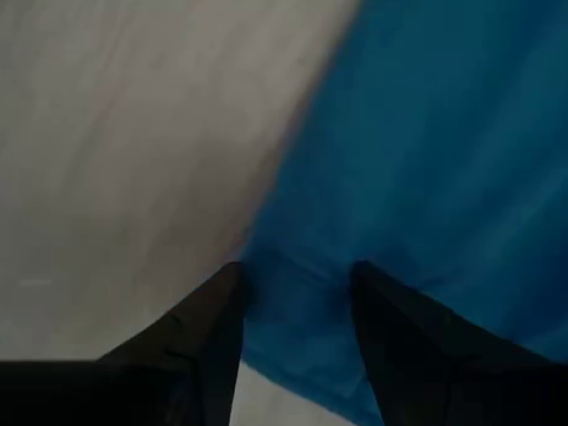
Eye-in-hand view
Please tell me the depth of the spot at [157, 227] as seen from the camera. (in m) 0.116 meters
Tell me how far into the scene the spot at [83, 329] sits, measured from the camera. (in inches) 4.5 inches
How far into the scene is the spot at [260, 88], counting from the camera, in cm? 11.3 centimeters
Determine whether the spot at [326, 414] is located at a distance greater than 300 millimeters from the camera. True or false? false
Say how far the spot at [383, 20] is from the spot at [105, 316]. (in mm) 115 millimeters
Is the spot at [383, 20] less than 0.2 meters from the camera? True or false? true
